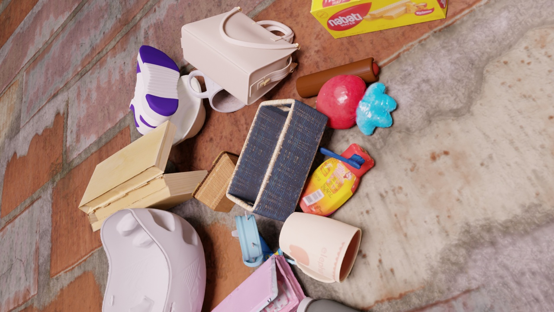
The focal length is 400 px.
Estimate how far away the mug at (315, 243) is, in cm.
59.8
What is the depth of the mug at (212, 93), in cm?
82.3
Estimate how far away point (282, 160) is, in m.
0.637
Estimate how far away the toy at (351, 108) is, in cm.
64.6
